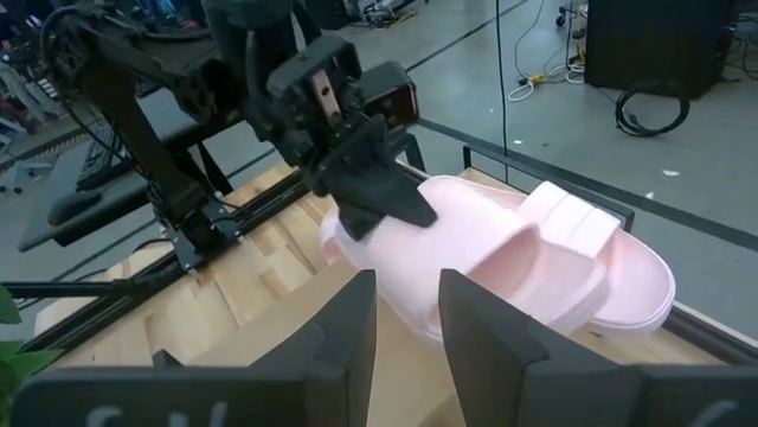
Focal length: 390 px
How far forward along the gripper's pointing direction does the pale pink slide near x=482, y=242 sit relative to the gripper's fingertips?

Around 10.5 cm to go.

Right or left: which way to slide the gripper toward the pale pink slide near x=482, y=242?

Right, no doubt.

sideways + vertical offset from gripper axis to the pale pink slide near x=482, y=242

Move the gripper 5.0 cm right and 3.6 cm down.

